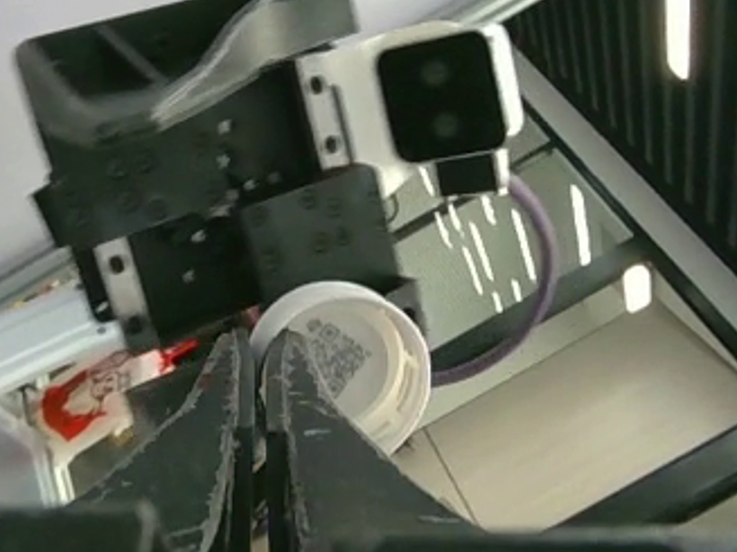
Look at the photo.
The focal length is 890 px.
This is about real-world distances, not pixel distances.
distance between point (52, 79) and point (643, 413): 4272mm
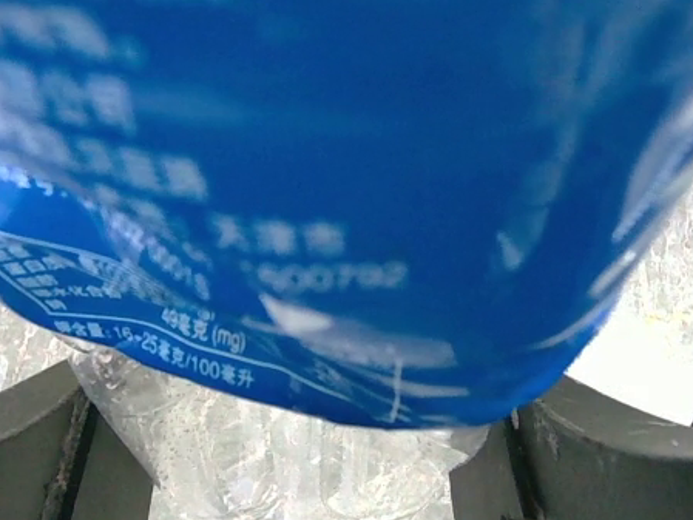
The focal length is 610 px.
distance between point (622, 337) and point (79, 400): 340mm
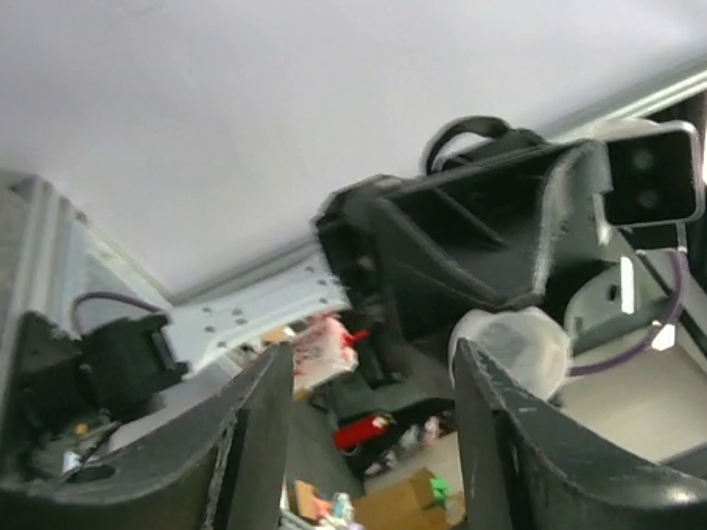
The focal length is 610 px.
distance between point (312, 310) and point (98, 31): 372mm
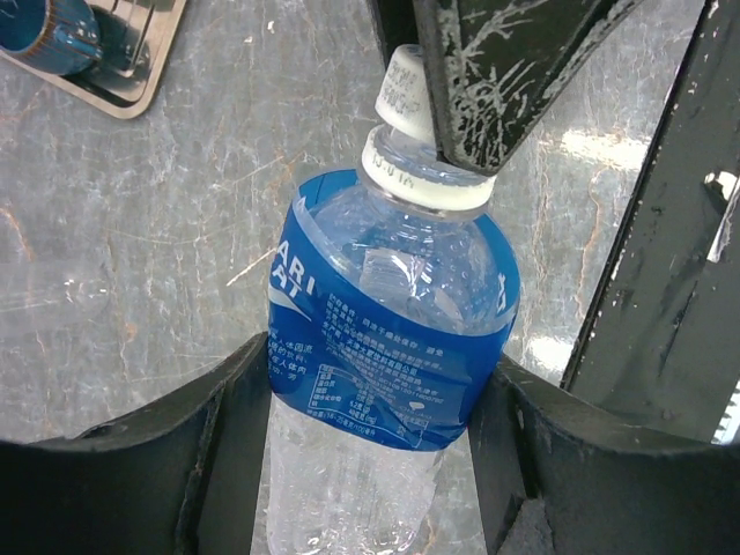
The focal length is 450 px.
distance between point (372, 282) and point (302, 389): 49mm
